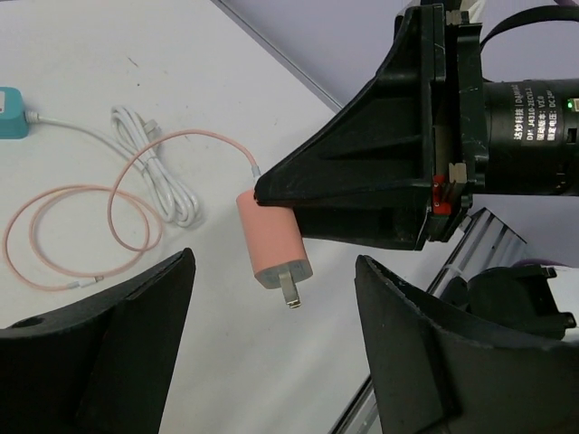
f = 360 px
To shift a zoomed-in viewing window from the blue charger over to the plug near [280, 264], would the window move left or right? right
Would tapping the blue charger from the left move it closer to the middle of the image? yes
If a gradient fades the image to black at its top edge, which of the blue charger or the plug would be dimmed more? the blue charger
